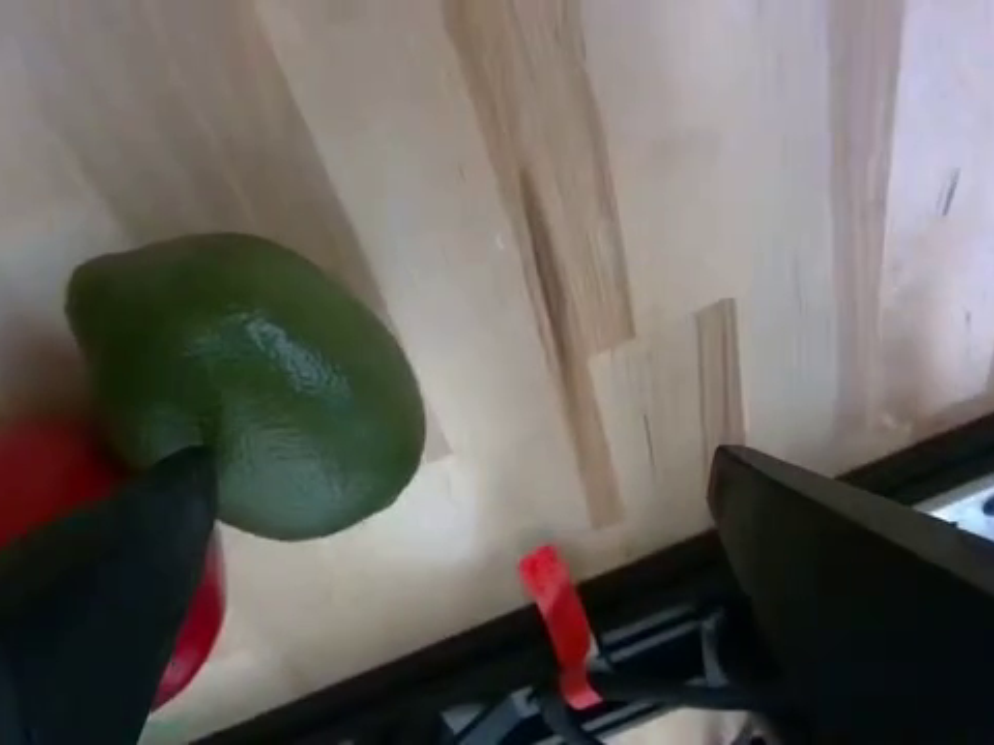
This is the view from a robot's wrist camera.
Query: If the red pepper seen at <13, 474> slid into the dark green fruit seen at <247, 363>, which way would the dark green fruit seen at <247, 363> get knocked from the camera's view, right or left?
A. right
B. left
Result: A
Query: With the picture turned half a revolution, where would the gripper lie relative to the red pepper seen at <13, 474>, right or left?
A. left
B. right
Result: A
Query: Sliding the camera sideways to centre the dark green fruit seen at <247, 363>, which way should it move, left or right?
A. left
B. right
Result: A
